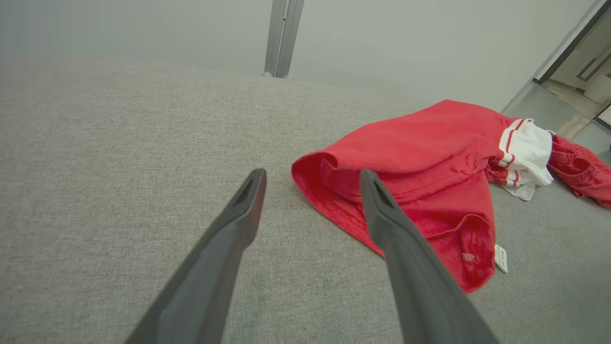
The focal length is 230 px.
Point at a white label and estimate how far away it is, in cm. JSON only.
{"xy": [503, 257], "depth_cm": 22.8}
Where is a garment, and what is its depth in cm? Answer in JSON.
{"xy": [429, 149], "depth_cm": 24.0}
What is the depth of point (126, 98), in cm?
25.1
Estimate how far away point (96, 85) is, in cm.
25.9
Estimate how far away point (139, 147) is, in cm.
20.7
